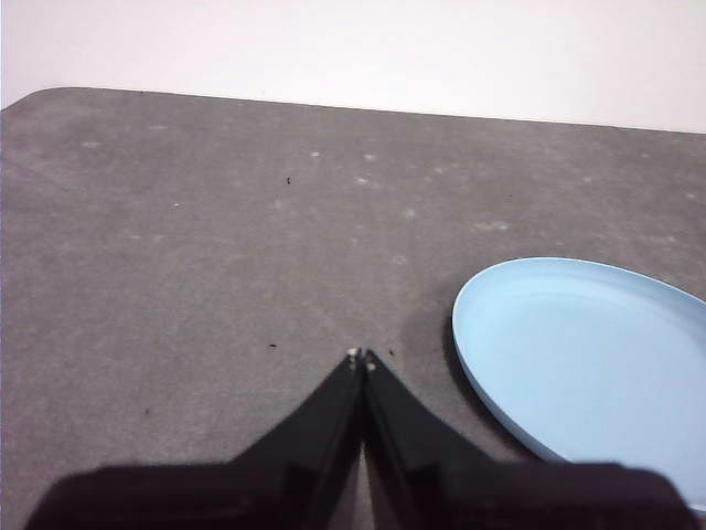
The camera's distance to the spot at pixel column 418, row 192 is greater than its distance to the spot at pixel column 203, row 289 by 17.8 centimetres.
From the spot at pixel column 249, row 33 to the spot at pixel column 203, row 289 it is 46.9 centimetres.
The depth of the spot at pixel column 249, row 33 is 67.5 centimetres.
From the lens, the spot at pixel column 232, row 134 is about 60.4 centimetres away.
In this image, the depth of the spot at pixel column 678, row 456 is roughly 26.4 centimetres.
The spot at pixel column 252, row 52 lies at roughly 68.9 centimetres from the camera.
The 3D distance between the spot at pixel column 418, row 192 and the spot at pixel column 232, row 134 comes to 24.5 centimetres.
